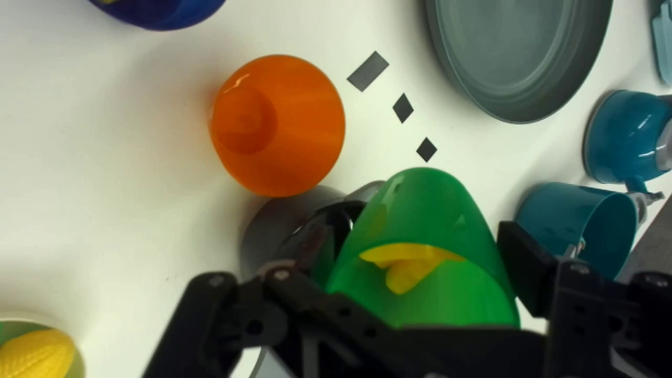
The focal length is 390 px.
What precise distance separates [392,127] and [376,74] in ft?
0.161

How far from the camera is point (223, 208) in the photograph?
0.286 meters

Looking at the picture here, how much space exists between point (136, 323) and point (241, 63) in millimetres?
198

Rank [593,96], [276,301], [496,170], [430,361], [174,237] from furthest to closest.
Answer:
1. [593,96]
2. [496,170]
3. [174,237]
4. [276,301]
5. [430,361]

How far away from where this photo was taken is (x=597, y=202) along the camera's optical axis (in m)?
0.398

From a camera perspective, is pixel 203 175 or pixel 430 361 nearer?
pixel 430 361

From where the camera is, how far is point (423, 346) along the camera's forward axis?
86mm

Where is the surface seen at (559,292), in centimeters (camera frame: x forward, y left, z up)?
(10.0, -5.7, -2.7)

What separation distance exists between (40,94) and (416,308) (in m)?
0.238

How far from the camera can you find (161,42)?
244 mm

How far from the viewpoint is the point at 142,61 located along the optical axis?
24.1cm

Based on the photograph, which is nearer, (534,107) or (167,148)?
(167,148)

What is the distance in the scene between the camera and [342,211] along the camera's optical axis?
0.777ft

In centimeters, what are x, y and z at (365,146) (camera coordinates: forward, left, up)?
(33.4, -2.4, 3.8)

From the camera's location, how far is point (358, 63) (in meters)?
0.314

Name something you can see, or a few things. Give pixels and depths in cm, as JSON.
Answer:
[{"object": "green cup", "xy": [420, 210], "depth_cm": 16.1}, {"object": "pot", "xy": [279, 220], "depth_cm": 28.2}]

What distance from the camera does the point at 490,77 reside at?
381 mm

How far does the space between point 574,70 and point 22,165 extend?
0.489 m
